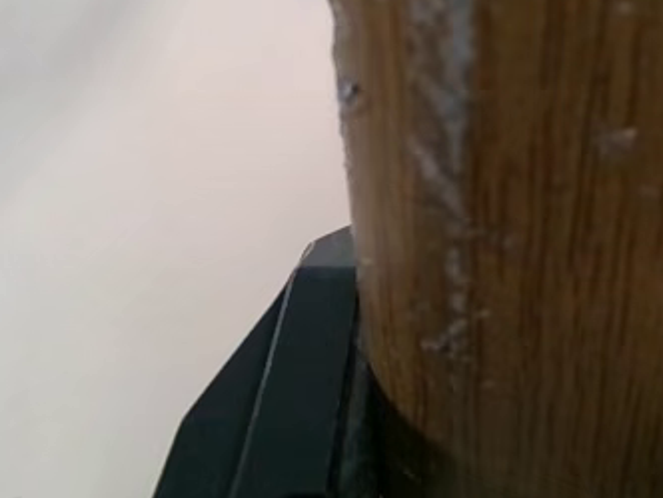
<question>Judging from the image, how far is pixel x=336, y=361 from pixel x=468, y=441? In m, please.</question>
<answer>About 0.012m</answer>
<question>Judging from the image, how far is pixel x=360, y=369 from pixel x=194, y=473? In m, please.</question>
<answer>About 0.014m</answer>
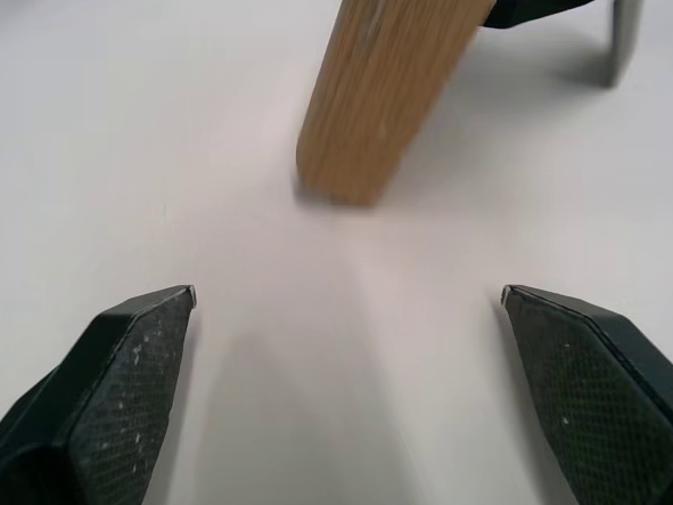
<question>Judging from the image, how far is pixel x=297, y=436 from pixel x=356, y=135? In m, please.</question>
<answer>About 0.073m</answer>
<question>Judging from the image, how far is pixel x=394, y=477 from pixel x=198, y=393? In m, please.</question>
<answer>About 0.046m</answer>
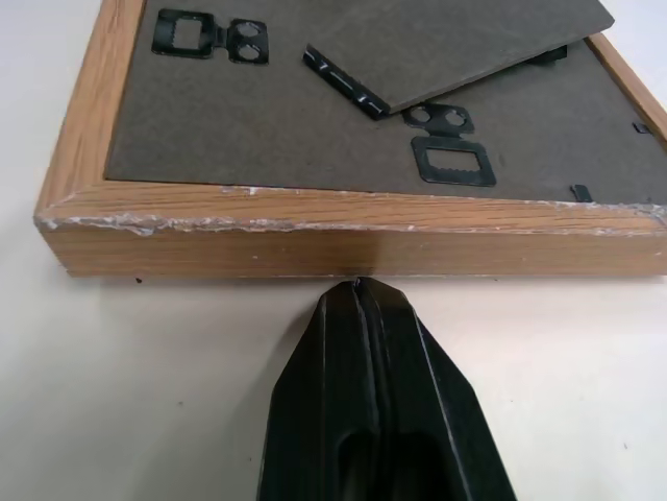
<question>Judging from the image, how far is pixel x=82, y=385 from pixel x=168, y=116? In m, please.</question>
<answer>About 0.061m</answer>
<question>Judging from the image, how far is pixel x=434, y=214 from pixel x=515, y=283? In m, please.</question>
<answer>About 0.050m</answer>
